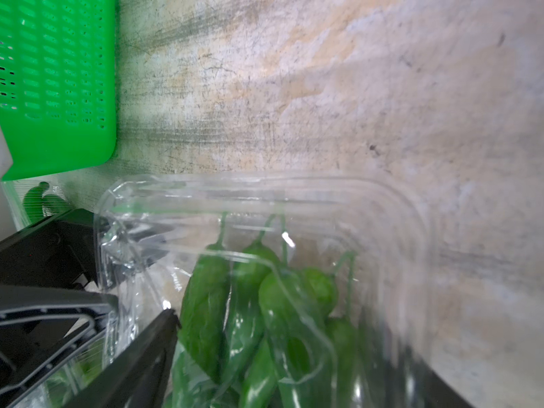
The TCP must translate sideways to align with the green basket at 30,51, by 16 centimeters left.
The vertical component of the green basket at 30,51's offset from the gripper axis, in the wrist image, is 10 centimeters up.
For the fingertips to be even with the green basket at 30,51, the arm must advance 12 centimeters.
